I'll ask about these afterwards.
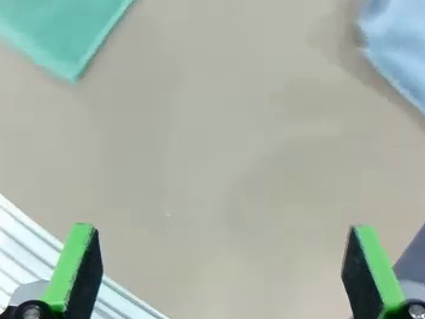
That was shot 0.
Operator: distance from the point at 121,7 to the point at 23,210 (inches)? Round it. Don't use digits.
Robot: Ten inches.
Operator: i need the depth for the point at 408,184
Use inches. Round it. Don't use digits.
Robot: Twenty inches.
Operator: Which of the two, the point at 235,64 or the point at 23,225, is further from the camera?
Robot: The point at 23,225.
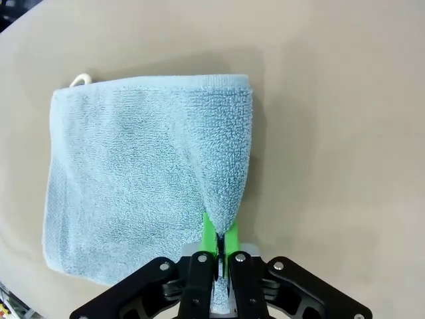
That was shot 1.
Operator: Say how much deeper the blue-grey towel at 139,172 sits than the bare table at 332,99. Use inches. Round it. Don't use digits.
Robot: One inch.
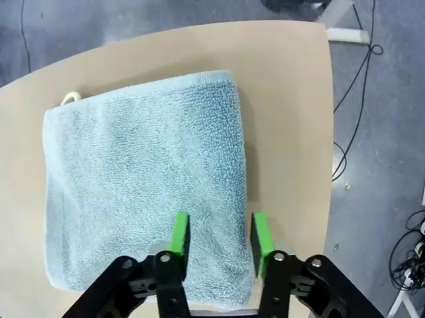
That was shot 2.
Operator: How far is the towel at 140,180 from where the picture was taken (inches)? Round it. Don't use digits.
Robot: Six inches.
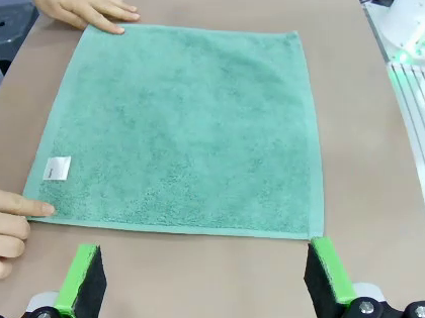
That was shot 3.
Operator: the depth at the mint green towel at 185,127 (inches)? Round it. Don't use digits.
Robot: Eighteen inches.
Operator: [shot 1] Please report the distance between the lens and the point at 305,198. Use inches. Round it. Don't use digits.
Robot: Six inches.
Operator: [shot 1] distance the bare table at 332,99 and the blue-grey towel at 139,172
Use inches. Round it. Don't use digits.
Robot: Five inches.
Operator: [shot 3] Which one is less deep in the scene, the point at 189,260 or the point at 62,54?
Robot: The point at 189,260.
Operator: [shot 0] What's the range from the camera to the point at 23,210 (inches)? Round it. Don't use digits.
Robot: Eighteen inches.
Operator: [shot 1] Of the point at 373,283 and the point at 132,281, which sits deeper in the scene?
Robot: The point at 373,283.
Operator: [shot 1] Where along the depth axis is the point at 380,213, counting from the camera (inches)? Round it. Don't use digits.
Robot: Six inches.
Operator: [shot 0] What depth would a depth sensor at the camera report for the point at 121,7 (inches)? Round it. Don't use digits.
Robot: Eighteen inches.
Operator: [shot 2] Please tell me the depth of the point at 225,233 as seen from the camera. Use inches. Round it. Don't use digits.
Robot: Six inches.
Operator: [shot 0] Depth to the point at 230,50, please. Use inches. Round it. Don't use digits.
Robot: Eighteen inches.
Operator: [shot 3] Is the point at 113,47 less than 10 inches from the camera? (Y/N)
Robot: N.
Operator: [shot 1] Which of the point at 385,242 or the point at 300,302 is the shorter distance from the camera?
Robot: The point at 300,302.
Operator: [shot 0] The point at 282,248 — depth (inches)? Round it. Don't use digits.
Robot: Twenty inches.
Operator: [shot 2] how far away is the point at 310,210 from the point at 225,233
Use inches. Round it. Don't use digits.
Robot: Three inches.
